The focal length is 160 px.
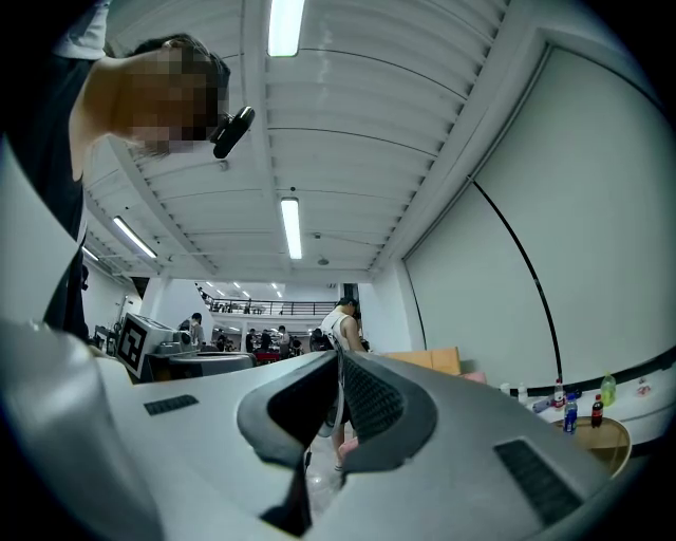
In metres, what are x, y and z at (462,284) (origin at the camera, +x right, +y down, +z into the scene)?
(1.428, 0.150, 1.574)

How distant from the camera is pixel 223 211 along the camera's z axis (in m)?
1.999

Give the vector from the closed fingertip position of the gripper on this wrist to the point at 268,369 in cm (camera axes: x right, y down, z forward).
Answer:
(-3.3, 0.2, -2.9)

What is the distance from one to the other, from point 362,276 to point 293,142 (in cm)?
309.5

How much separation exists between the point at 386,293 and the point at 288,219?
7.574 ft

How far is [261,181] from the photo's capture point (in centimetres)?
153.1

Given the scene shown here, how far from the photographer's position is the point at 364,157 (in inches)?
60.07

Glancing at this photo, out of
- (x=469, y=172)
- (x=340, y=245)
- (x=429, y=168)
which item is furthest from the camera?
(x=340, y=245)

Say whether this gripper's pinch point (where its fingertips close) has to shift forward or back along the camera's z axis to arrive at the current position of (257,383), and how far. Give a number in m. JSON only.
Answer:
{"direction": "back", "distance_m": 0.045}

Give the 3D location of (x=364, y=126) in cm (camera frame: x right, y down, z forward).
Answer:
(25.1, -142.3, 121.9)

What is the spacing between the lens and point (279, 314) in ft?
14.416

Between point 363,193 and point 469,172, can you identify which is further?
point 363,193

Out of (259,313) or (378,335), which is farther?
(259,313)

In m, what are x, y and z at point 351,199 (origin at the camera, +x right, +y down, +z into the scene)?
(0.164, -0.989, 2.040)

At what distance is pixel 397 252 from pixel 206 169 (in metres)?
3.105

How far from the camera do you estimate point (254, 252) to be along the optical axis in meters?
2.875

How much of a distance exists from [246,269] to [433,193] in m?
3.905

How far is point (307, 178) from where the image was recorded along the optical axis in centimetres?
171.7

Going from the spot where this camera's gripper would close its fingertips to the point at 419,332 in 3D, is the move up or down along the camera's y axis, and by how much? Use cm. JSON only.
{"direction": "down", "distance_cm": 90.1}

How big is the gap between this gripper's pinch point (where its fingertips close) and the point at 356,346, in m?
1.244

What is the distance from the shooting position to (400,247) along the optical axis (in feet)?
8.604

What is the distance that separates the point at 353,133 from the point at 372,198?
892 mm

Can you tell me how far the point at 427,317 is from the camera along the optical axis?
7.150 feet

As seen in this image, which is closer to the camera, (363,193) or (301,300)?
(363,193)

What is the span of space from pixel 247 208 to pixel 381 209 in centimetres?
196.5

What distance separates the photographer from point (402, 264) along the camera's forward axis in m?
2.845

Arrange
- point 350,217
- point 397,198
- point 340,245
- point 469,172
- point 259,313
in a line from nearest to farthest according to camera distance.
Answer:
point 469,172 → point 397,198 → point 350,217 → point 340,245 → point 259,313
